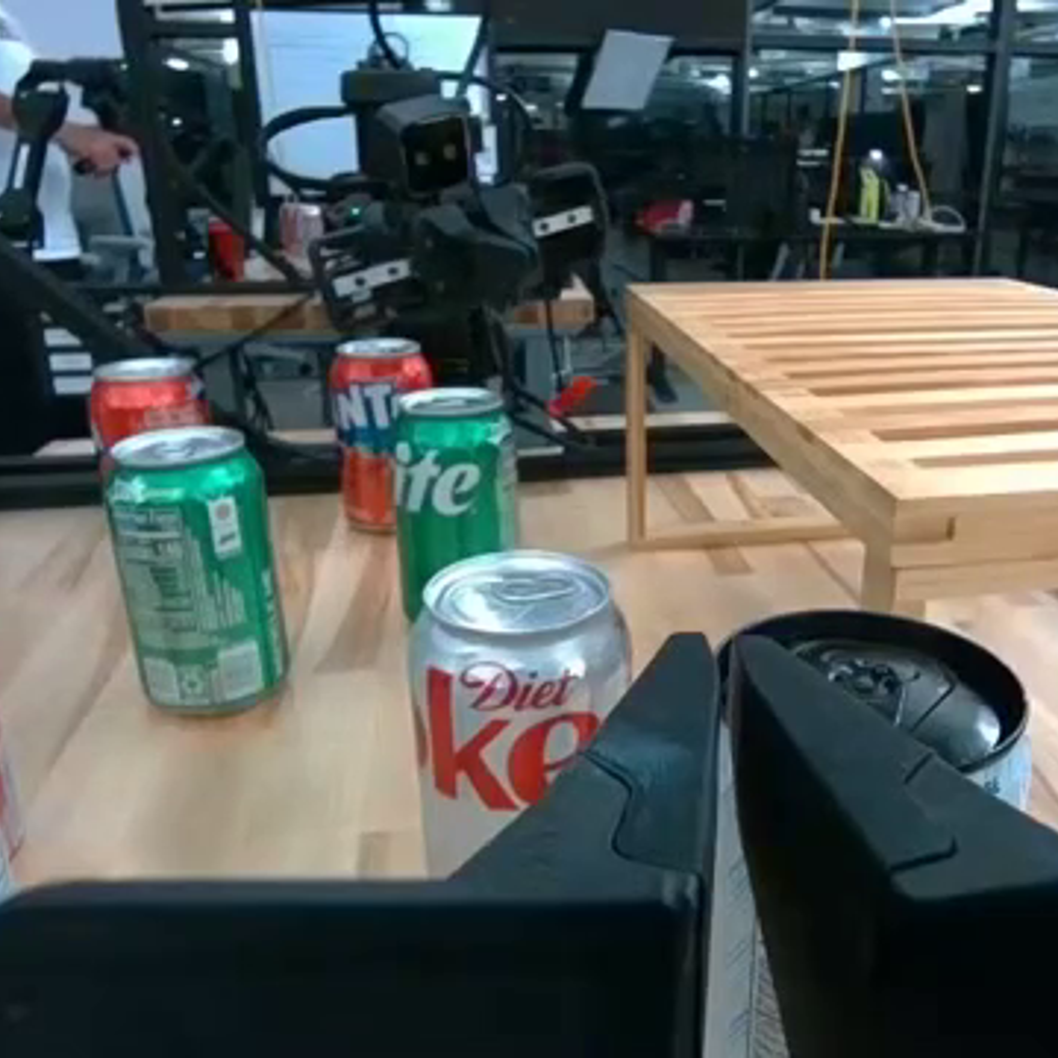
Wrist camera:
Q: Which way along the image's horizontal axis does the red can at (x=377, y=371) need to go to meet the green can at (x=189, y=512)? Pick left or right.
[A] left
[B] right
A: [A] left
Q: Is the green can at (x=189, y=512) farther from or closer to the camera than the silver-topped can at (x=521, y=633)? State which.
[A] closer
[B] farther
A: [B] farther
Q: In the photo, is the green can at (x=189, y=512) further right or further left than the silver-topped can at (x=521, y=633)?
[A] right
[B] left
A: [B] left
